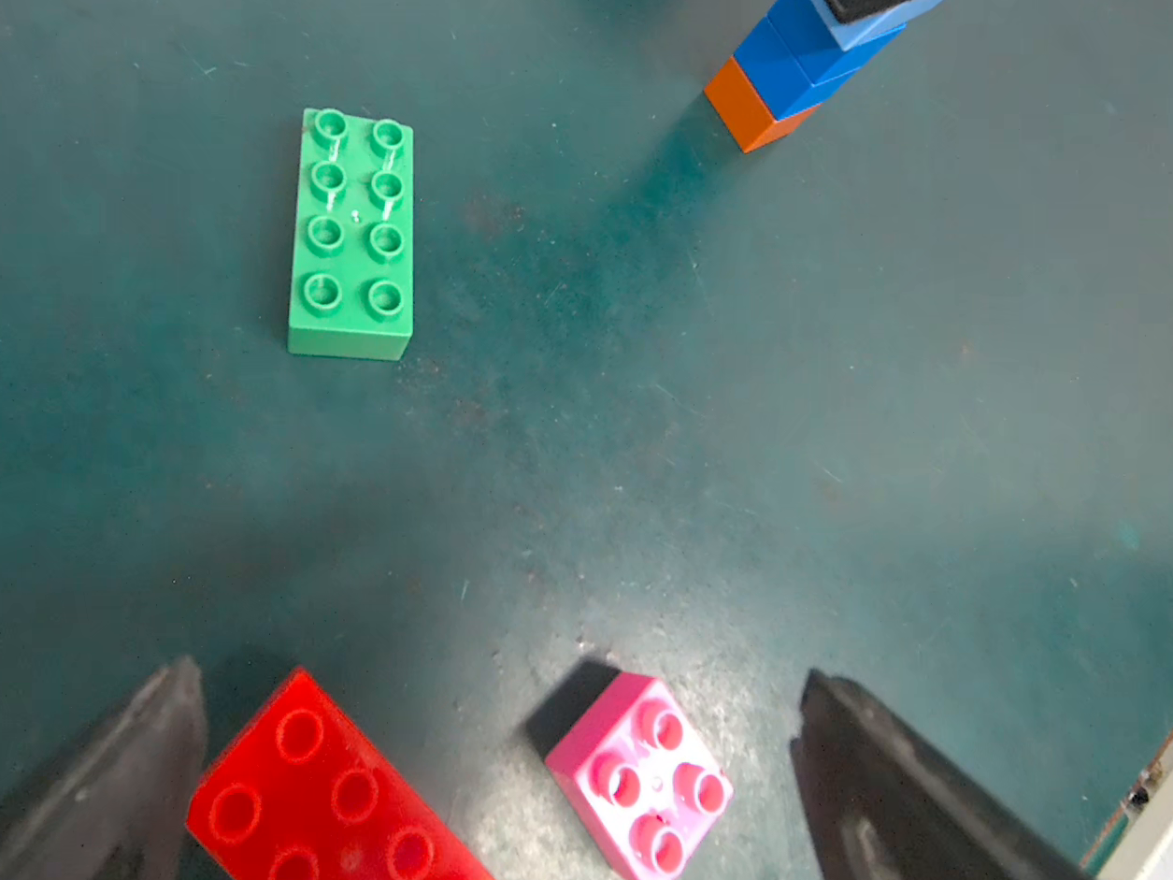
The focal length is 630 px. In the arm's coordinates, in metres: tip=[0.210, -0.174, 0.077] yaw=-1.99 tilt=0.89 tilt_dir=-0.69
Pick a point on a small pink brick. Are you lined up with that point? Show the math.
Small pink brick: pixel (643, 777)
Where the gripper would land if it went straight down: (416, 684)
Offset right in the picture ≈ 0.048 m
Offset up in the picture ≈ -0.018 m
Picture right, in the arm's axes = (cos(yaw), sin(yaw)) = (cos(-1.99), sin(-1.99)) = (-0.407, -0.913)
Picture up, in the arm's axes = (-sin(yaw), cos(yaw)) = (0.913, -0.407)
Move = offset right × picture right + offset up × picture up = 0.048 × (-0.407, -0.913) + (-0.018) × (0.913, -0.407) = (-0.036, -0.036) m
Target = tip + move = (0.210, -0.174) + (-0.036, -0.036) = (0.174, -0.210) m
Length of the move = √((-0.036)² + (-0.036)²) = 0.051 m
Lined up (within 0.02 m)? 0.051 ≥ 0.02, so no
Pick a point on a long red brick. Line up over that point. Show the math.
Long red brick: pixel (340, 825)
Where the gripper would land if it went straight down: (416, 684)
Offset right in the picture ≈ -0.018 m
Offset up in the picture ≈ -0.022 m
Picture right, in the arm's axes = (cos(yaw), sin(yaw)) = (cos(-1.99), sin(-1.99)) = (-0.407, -0.913)
Picture up, in the arm's axes = (-sin(yaw), cos(yaw)) = (0.913, -0.407)
Move = offset right × picture right + offset up × picture up = -0.018 × (-0.407, -0.913) + (-0.022) × (0.913, -0.407) = (-0.013, 0.025) m
Target = tip + move = (0.210, -0.174) + (-0.013, 0.025) = (0.197, -0.149) m
Length of the move = √((-0.013)² + 0.025²) = 0.028 m
Lined up before moving (within 0.02 m)? 0.028 ≥ 0.02, so no
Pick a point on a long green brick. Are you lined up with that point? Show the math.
Long green brick: pixel (351, 237)
Where the gripper would land if it went straight down: (416, 684)
Offset right in the picture ≈ -0.026 m
Offset up in the picture ≈ 0.103 m
Picture right, in the arm's axes = (cos(yaw), sin(yaw)) = (cos(-1.99), sin(-1.99)) = (-0.407, -0.913)
Picture up, in the arm's axes = (-sin(yaw), cos(yaw)) = (0.913, -0.407)
Move = offset right × picture right + offset up × picture up = -0.026 × (-0.407, -0.913) + 0.103 × (0.913, -0.407) = (0.105, -0.018) m
Target = tip + move = (0.210, -0.174) + (0.105, -0.018) = (0.315, -0.192) m
Length of the move = √(0.105² + (-0.018)²) = 0.107 m
Lined up (within 0.02 m)? 0.107 ≥ 0.02, so no
